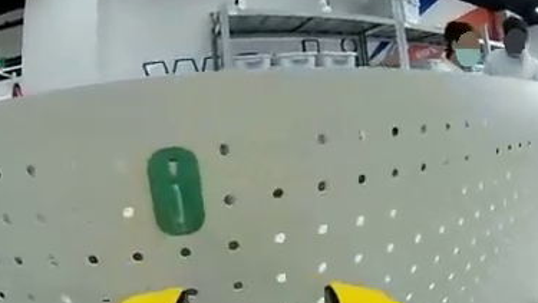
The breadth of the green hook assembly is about 3 cm.
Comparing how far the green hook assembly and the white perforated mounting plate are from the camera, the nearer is the green hook assembly.
